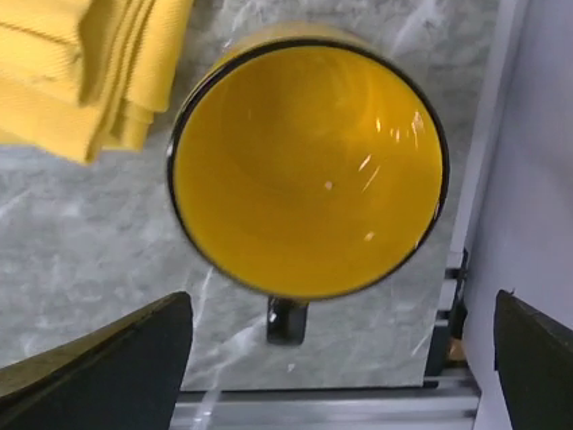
(1) What's the straight-line gap from fingertip to the yellow cloth at pixel x=95, y=100? A rough figure will do. Don't use digits.
Solution: twelve centimetres
(2) What's the fingertip-to-target distance if the target is the cup? A rough figure will do. Don't use digits.
Solution: ten centimetres
